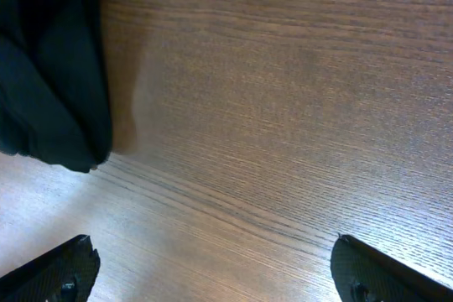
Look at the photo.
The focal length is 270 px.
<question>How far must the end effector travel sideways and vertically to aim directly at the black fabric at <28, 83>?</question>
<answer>17.7 cm to the left / 2.2 cm up.</answer>
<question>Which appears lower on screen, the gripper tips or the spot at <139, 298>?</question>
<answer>The spot at <139, 298>.</answer>
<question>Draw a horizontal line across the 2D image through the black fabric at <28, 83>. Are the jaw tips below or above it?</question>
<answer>Below.</answer>
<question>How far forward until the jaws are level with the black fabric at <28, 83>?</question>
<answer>Roughly 18.6 cm.</answer>
